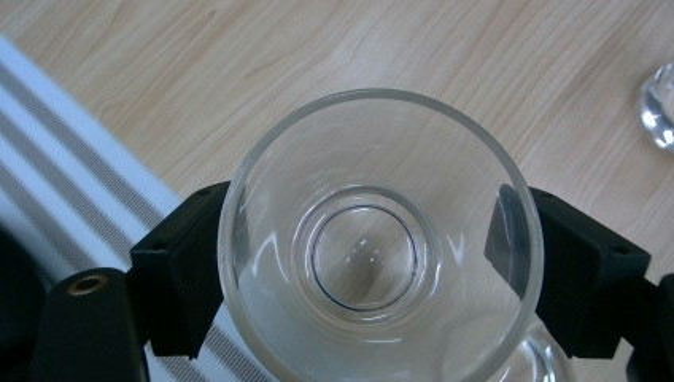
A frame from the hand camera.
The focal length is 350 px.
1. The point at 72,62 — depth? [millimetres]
245mm
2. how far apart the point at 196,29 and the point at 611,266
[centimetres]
26.9cm
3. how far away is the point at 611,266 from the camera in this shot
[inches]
2.6in
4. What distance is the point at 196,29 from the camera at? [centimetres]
24.5cm
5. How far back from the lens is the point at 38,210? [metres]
0.215m
